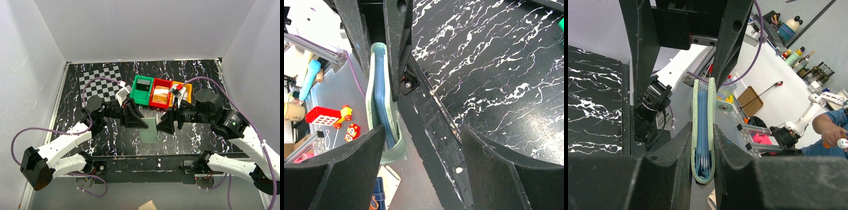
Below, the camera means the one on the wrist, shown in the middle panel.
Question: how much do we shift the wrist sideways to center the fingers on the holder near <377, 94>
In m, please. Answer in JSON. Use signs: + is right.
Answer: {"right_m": -0.032}

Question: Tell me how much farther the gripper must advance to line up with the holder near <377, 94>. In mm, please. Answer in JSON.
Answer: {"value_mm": 5}

